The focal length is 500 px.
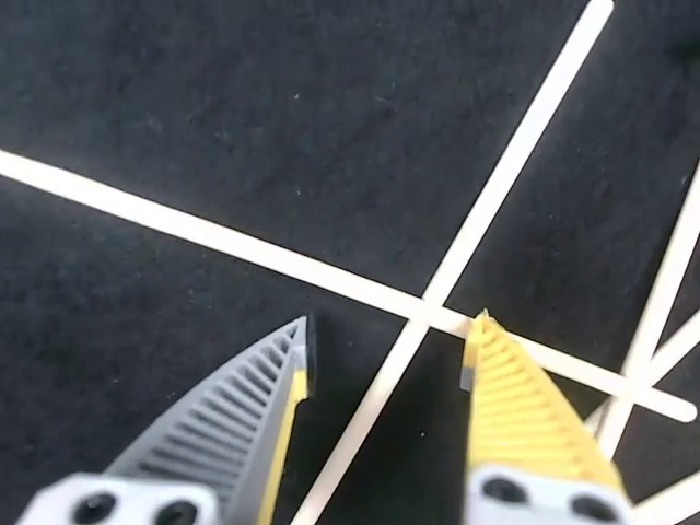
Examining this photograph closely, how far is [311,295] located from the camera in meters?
0.132

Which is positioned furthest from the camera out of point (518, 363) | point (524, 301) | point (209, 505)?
point (524, 301)

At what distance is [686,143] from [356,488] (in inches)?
5.17

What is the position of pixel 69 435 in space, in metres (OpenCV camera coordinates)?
(-0.072, 0.048, 0.133)

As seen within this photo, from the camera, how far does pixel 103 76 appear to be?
0.381 feet

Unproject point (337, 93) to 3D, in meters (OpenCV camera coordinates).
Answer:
(0.000, -0.040, 0.122)

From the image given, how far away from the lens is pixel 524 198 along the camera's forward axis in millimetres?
131

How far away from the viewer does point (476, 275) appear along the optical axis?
0.135m

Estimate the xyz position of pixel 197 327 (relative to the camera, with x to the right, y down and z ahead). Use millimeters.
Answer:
(-37, 19, 131)

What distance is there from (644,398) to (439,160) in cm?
9.4

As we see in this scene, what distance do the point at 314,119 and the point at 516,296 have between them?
0.238ft

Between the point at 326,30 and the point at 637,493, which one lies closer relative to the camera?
the point at 326,30

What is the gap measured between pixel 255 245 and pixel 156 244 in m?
0.024

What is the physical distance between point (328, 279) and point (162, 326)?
0.147 ft

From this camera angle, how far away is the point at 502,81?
0.125 m

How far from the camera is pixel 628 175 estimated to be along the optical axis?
0.434 feet

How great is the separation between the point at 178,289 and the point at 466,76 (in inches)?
3.55

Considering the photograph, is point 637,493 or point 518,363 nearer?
point 518,363

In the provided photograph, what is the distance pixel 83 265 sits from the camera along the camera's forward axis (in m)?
0.124

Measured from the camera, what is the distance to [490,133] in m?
0.128

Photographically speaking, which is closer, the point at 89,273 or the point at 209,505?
the point at 209,505

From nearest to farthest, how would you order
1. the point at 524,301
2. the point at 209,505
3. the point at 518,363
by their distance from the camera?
the point at 209,505 → the point at 518,363 → the point at 524,301

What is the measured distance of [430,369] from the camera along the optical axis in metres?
0.140
